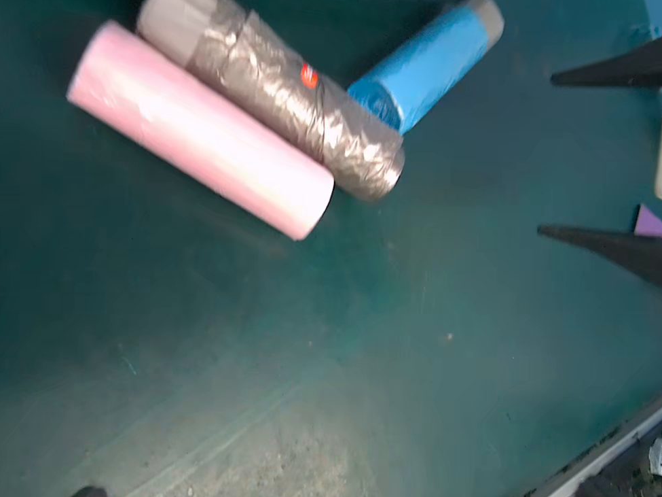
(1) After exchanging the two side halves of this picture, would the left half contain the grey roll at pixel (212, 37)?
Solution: No
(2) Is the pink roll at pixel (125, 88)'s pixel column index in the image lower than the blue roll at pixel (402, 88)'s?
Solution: Yes
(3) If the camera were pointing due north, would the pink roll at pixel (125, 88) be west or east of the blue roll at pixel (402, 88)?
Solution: West
